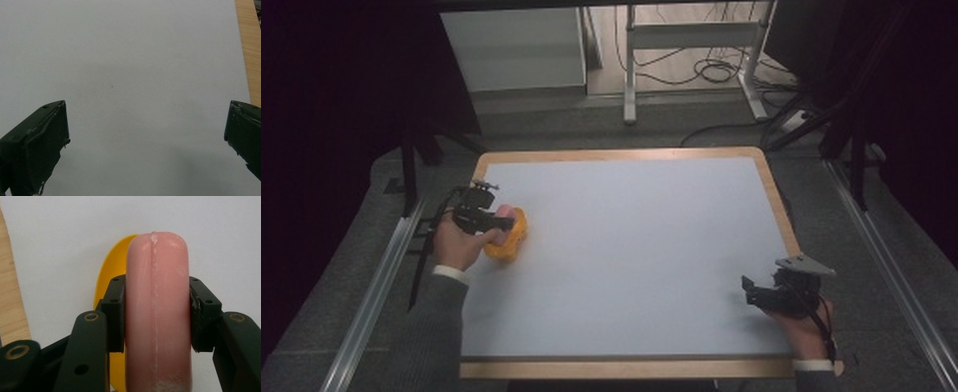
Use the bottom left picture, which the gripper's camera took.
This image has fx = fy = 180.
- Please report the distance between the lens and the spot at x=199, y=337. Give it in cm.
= 7.3
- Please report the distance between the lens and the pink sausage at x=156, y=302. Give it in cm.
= 6.9
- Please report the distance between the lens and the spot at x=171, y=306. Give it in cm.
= 6.9
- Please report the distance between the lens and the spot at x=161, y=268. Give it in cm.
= 6.9
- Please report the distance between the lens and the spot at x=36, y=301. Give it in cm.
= 19.2
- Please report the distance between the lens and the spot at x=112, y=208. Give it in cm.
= 21.2
